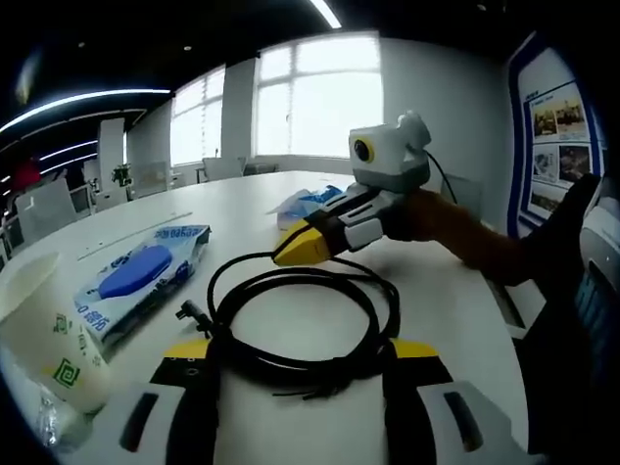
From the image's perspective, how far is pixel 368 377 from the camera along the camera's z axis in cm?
9.0

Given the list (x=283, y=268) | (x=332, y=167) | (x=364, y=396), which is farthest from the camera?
(x=332, y=167)

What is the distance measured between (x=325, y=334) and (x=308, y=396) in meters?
0.05

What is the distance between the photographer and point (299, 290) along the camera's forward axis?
0.18 metres

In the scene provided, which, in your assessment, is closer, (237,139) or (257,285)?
(257,285)

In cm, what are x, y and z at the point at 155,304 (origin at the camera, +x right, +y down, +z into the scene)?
(-13.5, 6.0, 13.5)

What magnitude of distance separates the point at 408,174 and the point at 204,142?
12.764 ft

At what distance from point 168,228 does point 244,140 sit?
2906mm

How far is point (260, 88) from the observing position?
2.46 meters

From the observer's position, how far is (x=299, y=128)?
243.3cm

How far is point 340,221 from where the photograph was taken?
18.2 centimetres

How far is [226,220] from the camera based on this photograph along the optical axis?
14.60 inches

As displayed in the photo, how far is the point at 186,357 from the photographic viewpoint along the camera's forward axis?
0.07m

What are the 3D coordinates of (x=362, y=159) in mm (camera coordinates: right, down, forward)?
(54, -75, 198)

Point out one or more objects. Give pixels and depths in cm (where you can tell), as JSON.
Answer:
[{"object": "coiled cable", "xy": [300, 324]}, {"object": "table", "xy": [437, 281], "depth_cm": 19.9}]

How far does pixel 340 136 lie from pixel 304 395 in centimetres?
252.1

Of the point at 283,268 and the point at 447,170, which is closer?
the point at 283,268

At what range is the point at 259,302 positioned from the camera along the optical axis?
0.525ft
